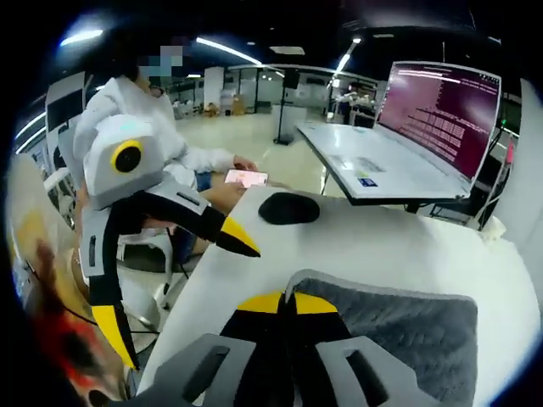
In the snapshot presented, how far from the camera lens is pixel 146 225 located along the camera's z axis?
0.502 ft

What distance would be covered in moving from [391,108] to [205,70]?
265.96 inches

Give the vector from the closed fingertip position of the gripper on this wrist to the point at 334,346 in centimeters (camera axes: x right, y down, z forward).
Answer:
(0.9, -0.4, -7.6)

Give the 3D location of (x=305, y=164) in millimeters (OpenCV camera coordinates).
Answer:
(369, -709, 2612)

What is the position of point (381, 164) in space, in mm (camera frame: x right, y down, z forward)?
(140, -65, 217)

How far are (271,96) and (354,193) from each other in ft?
19.98

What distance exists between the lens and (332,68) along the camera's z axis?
399.8 centimetres

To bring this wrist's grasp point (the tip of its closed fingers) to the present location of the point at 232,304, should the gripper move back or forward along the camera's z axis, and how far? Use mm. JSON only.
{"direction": "forward", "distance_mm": 49}

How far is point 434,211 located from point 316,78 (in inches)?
196.94

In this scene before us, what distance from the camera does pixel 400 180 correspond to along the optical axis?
18.5 cm

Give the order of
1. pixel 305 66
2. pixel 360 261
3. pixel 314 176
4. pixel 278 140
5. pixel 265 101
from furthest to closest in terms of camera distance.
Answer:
pixel 265 101
pixel 305 66
pixel 278 140
pixel 314 176
pixel 360 261

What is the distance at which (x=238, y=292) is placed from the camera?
0.622ft

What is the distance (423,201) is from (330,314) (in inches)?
7.91

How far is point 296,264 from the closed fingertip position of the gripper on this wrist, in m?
0.10

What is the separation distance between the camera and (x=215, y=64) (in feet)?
14.03

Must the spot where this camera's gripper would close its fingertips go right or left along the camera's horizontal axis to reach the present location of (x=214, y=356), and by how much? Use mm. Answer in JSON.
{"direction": "left", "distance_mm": 35}

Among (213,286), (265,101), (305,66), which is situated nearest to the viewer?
(213,286)

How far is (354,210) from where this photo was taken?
34.0 cm

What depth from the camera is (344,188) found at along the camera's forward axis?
0.587 feet

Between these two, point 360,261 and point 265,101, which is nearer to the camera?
point 360,261

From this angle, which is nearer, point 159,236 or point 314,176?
point 159,236

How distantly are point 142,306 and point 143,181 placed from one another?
10.93 inches

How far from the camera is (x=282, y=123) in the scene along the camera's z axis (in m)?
3.20

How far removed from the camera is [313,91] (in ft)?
14.90

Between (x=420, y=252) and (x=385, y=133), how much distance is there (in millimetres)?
313

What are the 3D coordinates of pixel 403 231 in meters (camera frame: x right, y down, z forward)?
(0.243, 0.041, 0.295)

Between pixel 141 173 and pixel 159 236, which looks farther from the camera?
pixel 159 236
